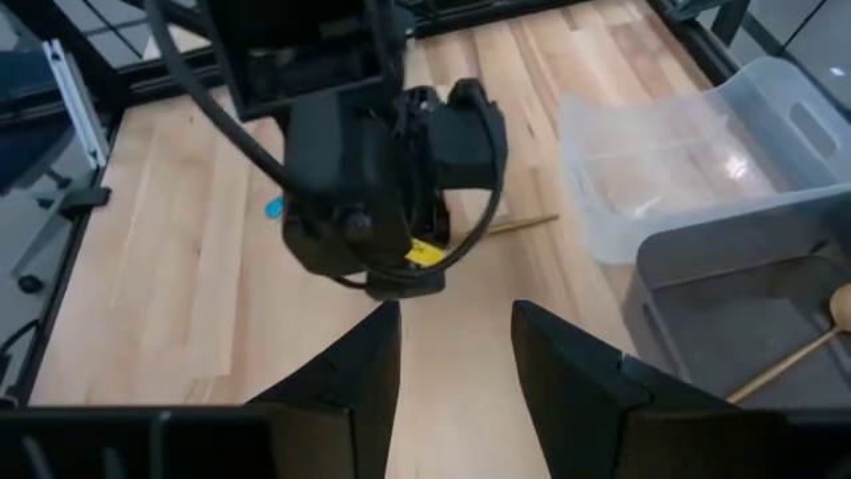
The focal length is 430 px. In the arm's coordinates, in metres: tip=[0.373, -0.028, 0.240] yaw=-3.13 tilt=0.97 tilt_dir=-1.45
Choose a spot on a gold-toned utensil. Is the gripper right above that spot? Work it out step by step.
Gold-toned utensil: at (843, 309)
Where the gripper would land: (488, 457)
Gap right in the image ~ 0.270 m
Gap up in the image ~ 0.091 m
Image right, in the arm's axes = (cos(yaw), sin(yaw)) = (cos(-3.13), sin(-3.13)) = (-1.000, -0.012)
Image up, in the arm's axes = (-sin(yaw), cos(yaw)) = (0.012, -1.000)
Move = gap right * image right + gap up * image up = 0.270 * (-1.000, -0.012) + 0.091 * (0.012, -1.000) = (-0.269, -0.094) m
New position = tip + move = (0.373, -0.028) + (-0.269, -0.094) = (0.104, -0.122) m
Distance to move = sqrt((-0.269)**2 + (-0.094)**2) = 0.285 m
Lined up (within 0.02 m)? 0.285 >= 0.02, so no
